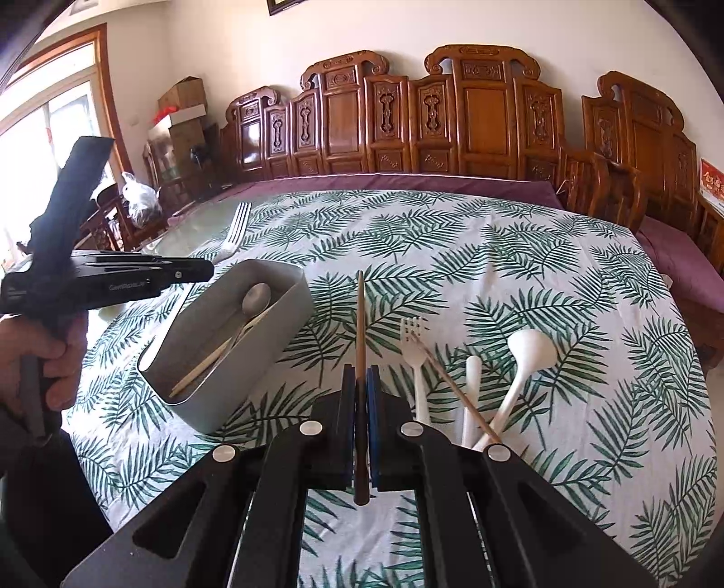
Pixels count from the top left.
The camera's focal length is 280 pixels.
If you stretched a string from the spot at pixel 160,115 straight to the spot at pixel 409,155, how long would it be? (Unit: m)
roughly 1.913 m
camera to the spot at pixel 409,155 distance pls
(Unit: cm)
roughly 115.1 cm
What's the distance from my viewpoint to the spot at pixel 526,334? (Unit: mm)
roughly 229 mm
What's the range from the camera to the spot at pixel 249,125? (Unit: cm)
roughly 147.2 cm
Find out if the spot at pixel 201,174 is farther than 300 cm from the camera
no
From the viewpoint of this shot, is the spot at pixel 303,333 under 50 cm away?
yes
